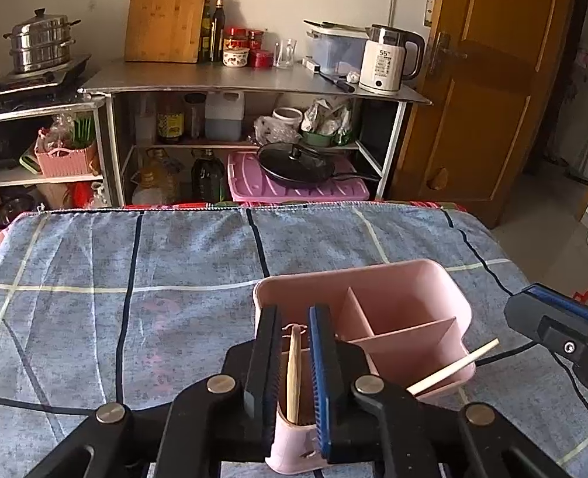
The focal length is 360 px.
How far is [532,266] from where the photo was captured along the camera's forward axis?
5.562 ft

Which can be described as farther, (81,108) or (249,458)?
(81,108)

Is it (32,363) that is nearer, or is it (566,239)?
(32,363)

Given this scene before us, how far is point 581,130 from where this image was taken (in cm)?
266.5

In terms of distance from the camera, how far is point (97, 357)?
0.997 feet

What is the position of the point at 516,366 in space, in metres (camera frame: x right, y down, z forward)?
(0.261, 0.154, 0.346)

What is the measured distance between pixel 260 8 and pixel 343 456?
1549mm

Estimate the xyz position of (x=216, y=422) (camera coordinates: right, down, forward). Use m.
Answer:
(-0.017, 0.041, 0.071)

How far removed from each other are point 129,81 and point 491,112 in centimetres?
148.2

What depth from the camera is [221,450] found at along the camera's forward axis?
0.068 m

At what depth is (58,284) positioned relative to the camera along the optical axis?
36.5 centimetres

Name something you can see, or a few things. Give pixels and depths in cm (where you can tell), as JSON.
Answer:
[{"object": "blue checked tablecloth", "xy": [99, 309], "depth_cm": 35.2}, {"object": "wooden chopstick", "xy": [291, 379]}, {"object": "pink divided caddy", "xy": [420, 280], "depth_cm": 27.4}, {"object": "metal shelf", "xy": [256, 87], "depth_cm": 105.2}, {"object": "wooden door", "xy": [496, 47], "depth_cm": 117.7}]

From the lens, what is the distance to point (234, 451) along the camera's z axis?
0.068m

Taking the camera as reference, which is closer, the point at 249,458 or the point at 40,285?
the point at 249,458

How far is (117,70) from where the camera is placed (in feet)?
3.599

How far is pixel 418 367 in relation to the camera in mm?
268

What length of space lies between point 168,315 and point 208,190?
1.266 meters

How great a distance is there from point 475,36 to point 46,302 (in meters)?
1.557
